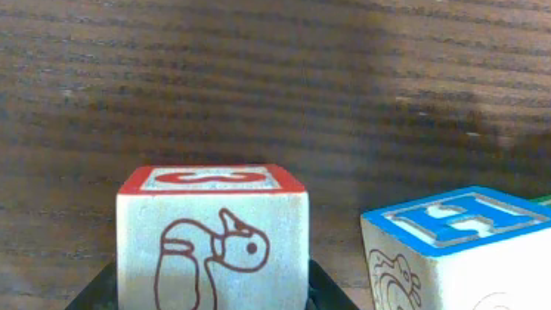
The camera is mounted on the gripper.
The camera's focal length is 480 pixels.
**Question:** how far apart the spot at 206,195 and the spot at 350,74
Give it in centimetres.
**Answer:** About 5.0 centimetres apart.

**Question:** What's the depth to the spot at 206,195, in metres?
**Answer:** I'd estimate 0.076 metres.

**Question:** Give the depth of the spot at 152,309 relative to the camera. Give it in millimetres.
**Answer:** 75 millimetres, roughly.

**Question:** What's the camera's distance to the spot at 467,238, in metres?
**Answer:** Looks like 0.091 metres.

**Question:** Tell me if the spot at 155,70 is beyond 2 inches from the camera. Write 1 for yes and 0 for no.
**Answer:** 1

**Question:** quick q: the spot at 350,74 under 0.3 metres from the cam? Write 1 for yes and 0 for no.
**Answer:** 1

